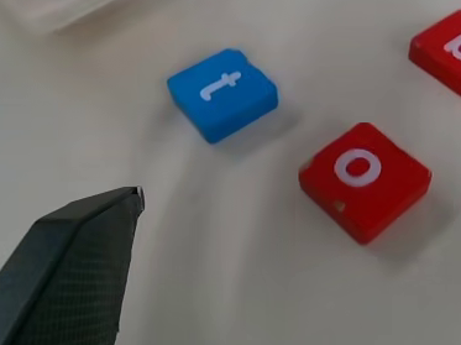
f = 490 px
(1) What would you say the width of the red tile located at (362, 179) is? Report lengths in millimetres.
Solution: 33mm.
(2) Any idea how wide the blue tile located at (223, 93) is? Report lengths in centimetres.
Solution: 3.3cm.
